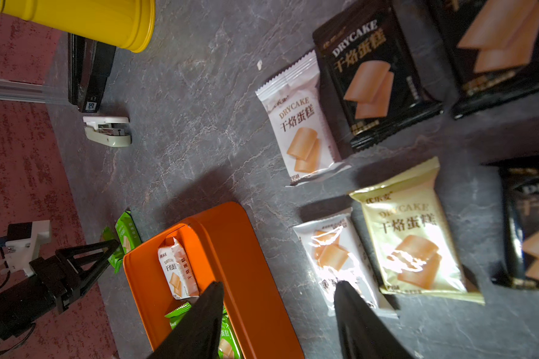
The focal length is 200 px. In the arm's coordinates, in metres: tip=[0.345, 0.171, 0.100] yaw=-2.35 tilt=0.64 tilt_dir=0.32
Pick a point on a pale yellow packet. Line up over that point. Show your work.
Pale yellow packet: at (420, 267)
Where the gripper would land: (332, 233)
Gap right in the picture ≈ 0.057 m
Gap up in the picture ≈ -0.008 m
Picture right, in the arm's axes = (cos(yaw), sin(yaw)) = (cos(-2.35), sin(-2.35)) = (-0.703, -0.711)
Picture up, in the arm's axes = (-sin(yaw), cos(yaw)) = (0.711, -0.703)
Move = gap right × picture right + gap up × picture up = 0.057 × (-0.703, -0.711) + (-0.008) × (0.711, -0.703) = (-0.046, -0.035) m
Target = tip + move = (0.345, 0.171) + (-0.046, -0.035) = (0.299, 0.136) m
Distance to move = √((-0.046)² + (-0.035)²) = 0.058 m
Lined up before the move (within 0.02 m)? 0.058 ≥ 0.02, so no
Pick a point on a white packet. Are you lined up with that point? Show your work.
White packet: at (329, 238)
Where the gripper would land: (332, 233)
Gap right in the picture ≈ -0.002 m
Gap up in the picture ≈ -0.005 m
Picture right, in the arm's axes = (cos(yaw), sin(yaw)) = (cos(-2.35), sin(-2.35)) = (-0.703, -0.711)
Picture up, in the arm's axes = (-sin(yaw), cos(yaw)) = (0.711, -0.703)
Move = gap right × picture right + gap up × picture up = -0.002 × (-0.703, -0.711) + (-0.005) × (0.711, -0.703) = (-0.002, 0.005) m
Target = tip + move = (0.345, 0.171) + (-0.002, 0.005) = (0.343, 0.176) m
Distance to move = √((-0.002)² + 0.005²) = 0.005 m
Lined up (within 0.02 m)? 0.005 < 0.02, so yes
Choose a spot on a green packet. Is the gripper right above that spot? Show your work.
Green packet: at (230, 352)
Where the gripper would land: (332, 233)
Gap right in the picture ≈ -0.116 m
Gap up in the picture ≈ -0.173 m
Picture right, in the arm's axes = (cos(yaw), sin(yaw)) = (cos(-2.35), sin(-2.35)) = (-0.703, -0.711)
Picture up, in the arm's axes = (-sin(yaw), cos(yaw)) = (0.711, -0.703)
Move = gap right × picture right + gap up × picture up = -0.116 × (-0.703, -0.711) + (-0.173) × (0.711, -0.703) = (-0.041, 0.204) m
Target = tip + move = (0.345, 0.171) + (-0.041, 0.204) = (0.304, 0.375) m
Distance to move = √((-0.041)² + 0.204²) = 0.208 m
Lined up (within 0.02 m)? 0.208 ≥ 0.02, so no
